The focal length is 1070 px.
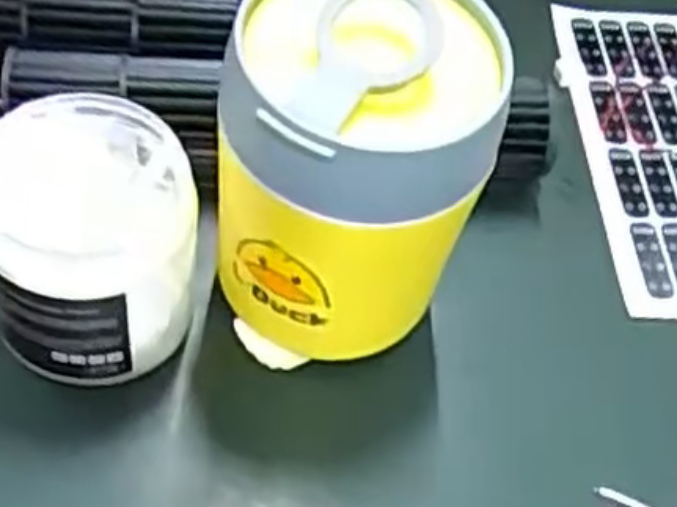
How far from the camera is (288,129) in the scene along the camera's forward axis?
1.011 ft

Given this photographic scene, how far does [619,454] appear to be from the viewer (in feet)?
1.341

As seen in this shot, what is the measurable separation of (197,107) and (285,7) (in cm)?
10.7

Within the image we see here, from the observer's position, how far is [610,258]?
46.1 cm

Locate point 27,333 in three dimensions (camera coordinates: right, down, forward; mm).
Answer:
(-107, 28, 371)

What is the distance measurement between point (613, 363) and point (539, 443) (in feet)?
0.167

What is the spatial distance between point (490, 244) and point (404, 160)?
15.9cm

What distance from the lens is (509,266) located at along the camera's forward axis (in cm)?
45.5

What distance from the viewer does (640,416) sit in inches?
16.53

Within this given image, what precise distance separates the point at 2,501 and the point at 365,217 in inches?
6.50

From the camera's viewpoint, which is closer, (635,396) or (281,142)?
(281,142)

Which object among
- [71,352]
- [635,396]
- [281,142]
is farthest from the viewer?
[635,396]

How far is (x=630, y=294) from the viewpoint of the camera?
45.3 centimetres

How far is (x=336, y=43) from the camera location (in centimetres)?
33.0

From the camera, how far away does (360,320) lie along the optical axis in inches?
15.35

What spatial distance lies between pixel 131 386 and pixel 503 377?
0.478 ft

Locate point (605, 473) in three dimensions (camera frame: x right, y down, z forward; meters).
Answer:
(0.102, 0.084, 0.403)

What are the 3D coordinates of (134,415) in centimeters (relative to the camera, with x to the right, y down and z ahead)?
(-7.5, 5.9, 39.1)

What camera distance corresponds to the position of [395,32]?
13.23 inches

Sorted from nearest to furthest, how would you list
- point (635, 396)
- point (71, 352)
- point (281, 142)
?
point (281, 142)
point (71, 352)
point (635, 396)

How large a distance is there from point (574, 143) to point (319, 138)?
19.8 cm
